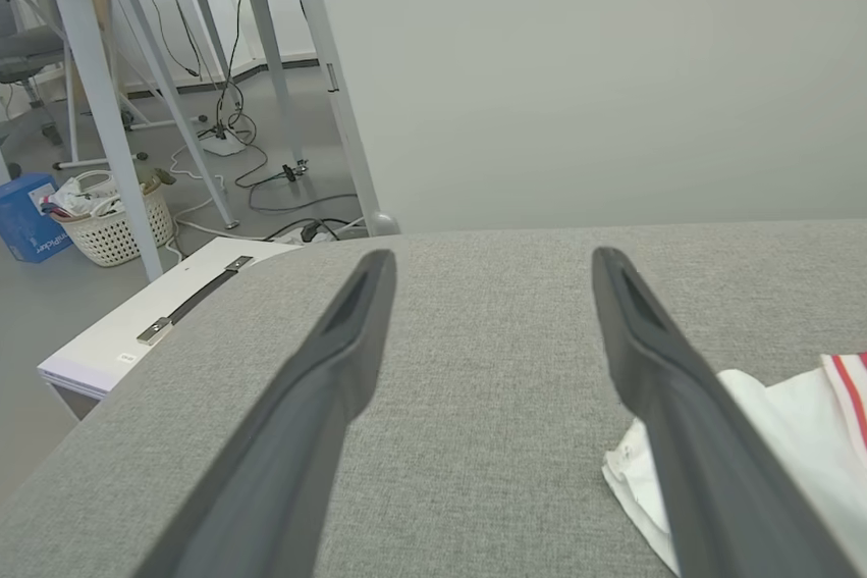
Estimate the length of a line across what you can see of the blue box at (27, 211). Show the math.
Actual size: about 20.7 cm
Opposite edges: (11, 182), (52, 254)
Apparent size = sqrt((52 - 11)^2 + (254 - 182)^2) = 83 px
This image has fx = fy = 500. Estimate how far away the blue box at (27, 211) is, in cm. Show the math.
Distance from the camera = focal length * actual size / apparent size = 500 * 20.7 / 83 = 124.7 cm
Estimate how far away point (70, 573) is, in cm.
20.6
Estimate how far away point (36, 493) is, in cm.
25.3
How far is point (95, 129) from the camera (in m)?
2.139
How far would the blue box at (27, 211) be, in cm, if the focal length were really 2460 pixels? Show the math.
Distance from the camera = focal length * actual size / apparent size = 2460 * 20.7 / 83 = 613.5 cm
